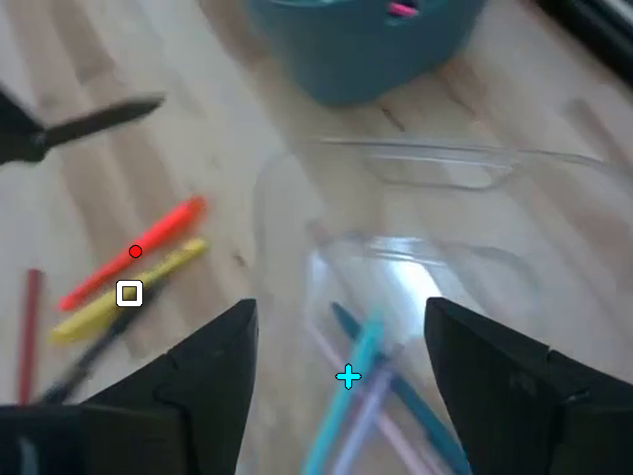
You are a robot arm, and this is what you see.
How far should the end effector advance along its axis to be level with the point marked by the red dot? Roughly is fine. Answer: 0.20 m
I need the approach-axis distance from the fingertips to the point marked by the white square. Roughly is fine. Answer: 0.18 m
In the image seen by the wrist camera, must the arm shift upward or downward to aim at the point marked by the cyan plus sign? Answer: down
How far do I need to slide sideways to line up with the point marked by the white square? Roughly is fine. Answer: left: 0.14 m
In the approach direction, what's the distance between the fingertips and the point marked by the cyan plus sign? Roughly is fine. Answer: 0.11 m
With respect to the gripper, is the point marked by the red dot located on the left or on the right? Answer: left
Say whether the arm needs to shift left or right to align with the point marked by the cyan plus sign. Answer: right
